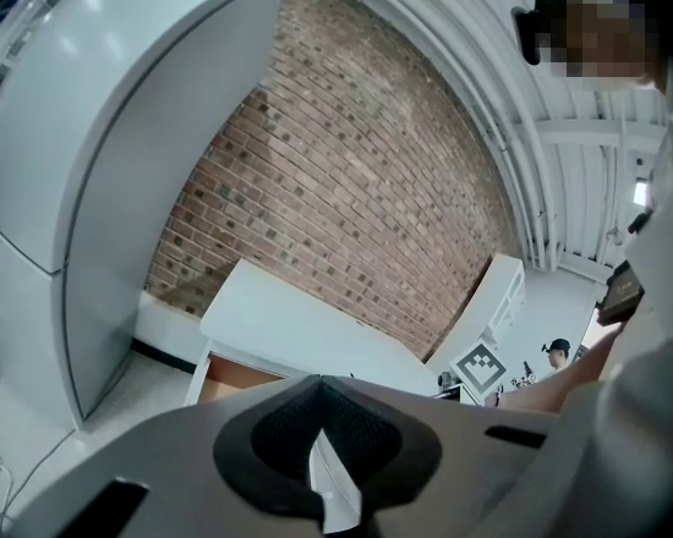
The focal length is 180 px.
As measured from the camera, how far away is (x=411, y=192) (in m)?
1.07

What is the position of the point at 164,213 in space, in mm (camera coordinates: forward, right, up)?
(534, -651, 233)

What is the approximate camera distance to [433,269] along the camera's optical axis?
4.298 ft

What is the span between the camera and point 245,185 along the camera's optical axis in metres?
0.73

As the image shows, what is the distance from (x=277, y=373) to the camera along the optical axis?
1.332 feet

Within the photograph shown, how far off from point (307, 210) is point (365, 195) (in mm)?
324

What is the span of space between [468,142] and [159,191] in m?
1.89

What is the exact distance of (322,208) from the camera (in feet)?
2.94

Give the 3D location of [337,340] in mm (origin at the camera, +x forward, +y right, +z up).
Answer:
(614, 5, -249)

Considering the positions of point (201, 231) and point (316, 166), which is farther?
point (316, 166)

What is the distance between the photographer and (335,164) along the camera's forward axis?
86.3 centimetres

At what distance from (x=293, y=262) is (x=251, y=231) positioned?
0.819 ft

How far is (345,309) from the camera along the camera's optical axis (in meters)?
1.10

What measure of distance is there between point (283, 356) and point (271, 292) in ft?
1.14

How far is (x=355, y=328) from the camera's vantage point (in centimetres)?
92.3

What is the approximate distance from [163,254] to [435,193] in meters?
1.58

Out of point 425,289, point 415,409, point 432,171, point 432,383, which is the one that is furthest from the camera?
point 425,289

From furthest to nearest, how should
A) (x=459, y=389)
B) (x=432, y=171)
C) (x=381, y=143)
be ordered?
(x=432, y=171) → (x=381, y=143) → (x=459, y=389)

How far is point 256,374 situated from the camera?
406 millimetres

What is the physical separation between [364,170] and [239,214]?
2.160 feet

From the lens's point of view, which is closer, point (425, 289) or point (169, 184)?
point (169, 184)

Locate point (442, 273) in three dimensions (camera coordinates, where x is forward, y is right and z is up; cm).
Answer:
(136.2, 82.7, -2.2)

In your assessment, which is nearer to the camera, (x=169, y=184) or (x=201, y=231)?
(x=169, y=184)
